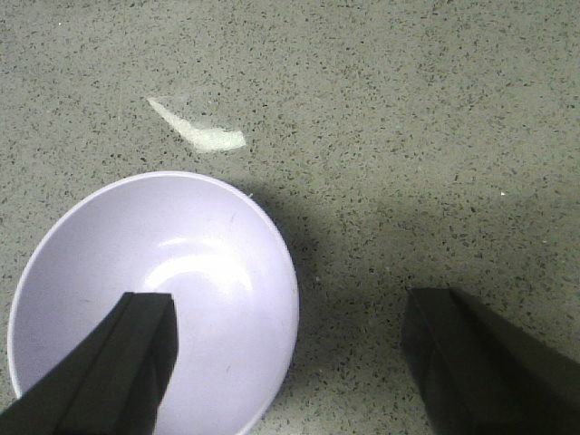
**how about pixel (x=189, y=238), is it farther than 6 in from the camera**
yes

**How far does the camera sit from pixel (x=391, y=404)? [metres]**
0.230

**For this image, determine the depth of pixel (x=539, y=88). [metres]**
0.278

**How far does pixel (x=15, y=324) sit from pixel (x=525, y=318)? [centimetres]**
24.8

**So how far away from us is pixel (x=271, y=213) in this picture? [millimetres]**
272

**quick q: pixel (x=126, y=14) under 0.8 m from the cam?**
yes

